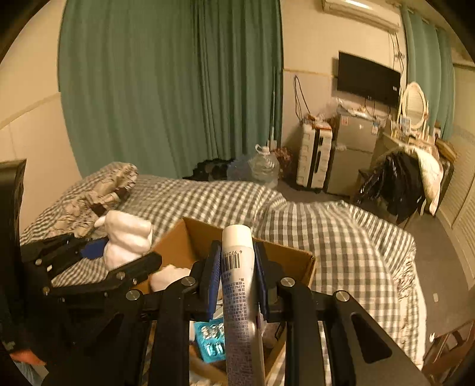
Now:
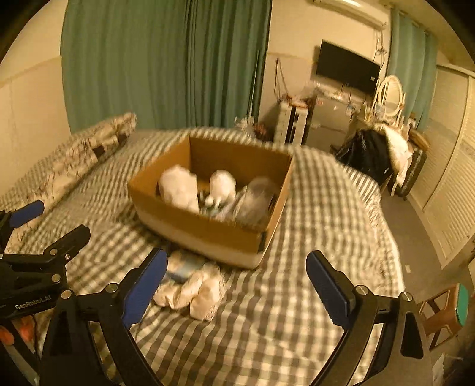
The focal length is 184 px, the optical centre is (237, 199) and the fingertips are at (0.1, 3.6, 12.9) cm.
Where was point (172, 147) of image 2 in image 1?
[164, 235]
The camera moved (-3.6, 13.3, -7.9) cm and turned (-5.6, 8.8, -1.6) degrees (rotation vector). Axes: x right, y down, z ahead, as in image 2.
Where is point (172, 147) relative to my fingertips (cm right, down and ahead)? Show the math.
Match in image 1: (164, 235)
Lens distortion: too large to triangulate
Estimated depth: about 32.2 cm
Right of the camera: about -12.2 cm
Down from the camera: about -9.8 cm
From the fingertips = (right, down, depth) - fingertips = (-12.2, -9.8, 32.2) - (0.1, 3.6, 12.9) = (-12.3, -13.4, 19.3) cm
Between the fingers? no
